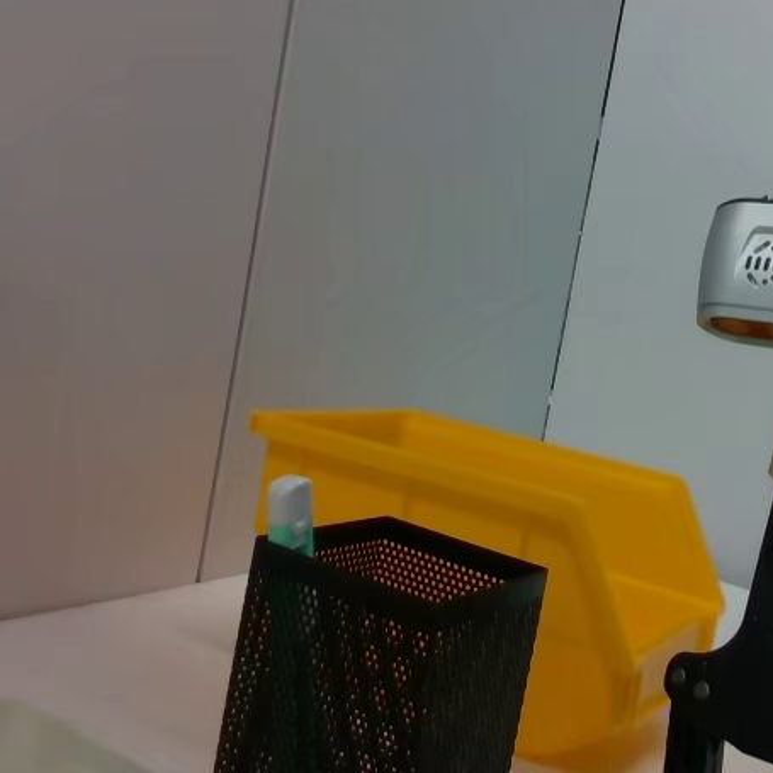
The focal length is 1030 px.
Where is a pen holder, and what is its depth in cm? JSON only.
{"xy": [383, 654], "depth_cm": 30.6}
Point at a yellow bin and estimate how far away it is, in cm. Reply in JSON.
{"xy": [420, 462], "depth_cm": 47.2}
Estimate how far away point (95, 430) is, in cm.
54.3
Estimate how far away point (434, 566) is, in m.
0.38
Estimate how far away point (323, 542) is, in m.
0.36
